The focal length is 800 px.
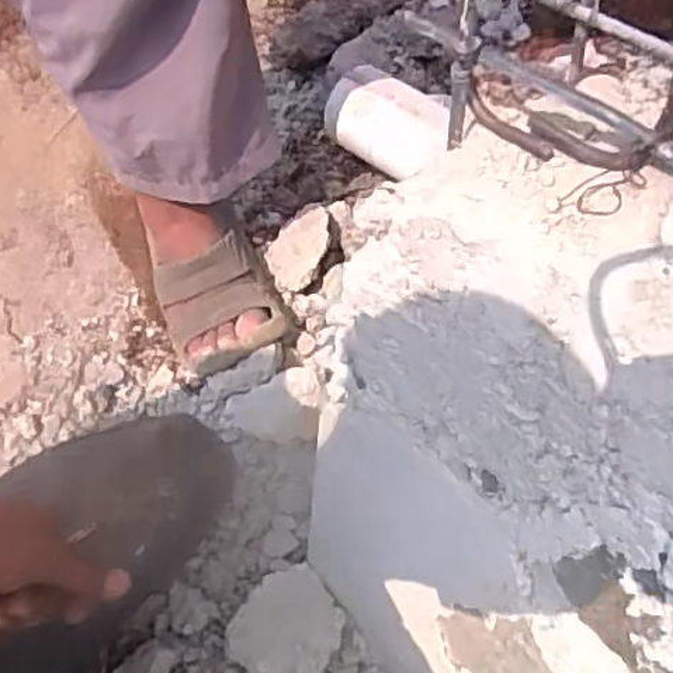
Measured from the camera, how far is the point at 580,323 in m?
0.313

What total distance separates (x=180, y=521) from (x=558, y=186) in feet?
1.624

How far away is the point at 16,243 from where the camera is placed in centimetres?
92.5

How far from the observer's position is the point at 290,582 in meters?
0.740

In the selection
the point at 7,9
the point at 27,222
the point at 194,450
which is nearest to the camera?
the point at 194,450

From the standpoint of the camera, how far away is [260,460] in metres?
0.831

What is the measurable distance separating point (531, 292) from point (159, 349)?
2.112ft

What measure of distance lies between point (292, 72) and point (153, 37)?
1.339ft

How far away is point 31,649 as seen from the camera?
1.903ft

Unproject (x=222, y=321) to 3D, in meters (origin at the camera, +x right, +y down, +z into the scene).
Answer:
(-0.122, -0.017, 0.860)

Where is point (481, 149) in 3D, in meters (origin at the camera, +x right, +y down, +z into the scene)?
(0.063, -0.082, 0.345)

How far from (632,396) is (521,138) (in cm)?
11.7

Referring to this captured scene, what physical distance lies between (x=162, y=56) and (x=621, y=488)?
509 millimetres

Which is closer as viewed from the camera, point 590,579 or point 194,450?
point 590,579

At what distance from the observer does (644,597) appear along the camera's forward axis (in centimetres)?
37.6

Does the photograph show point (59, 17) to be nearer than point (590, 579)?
No

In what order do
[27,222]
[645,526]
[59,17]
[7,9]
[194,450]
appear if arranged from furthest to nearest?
[7,9], [27,222], [194,450], [59,17], [645,526]

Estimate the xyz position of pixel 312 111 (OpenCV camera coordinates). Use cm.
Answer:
(-3.0, -28.5, 100.6)

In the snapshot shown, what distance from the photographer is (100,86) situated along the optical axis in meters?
0.685

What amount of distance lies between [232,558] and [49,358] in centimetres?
30.9

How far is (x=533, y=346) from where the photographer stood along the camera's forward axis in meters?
0.344

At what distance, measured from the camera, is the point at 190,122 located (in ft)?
2.334

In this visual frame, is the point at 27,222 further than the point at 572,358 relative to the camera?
Yes
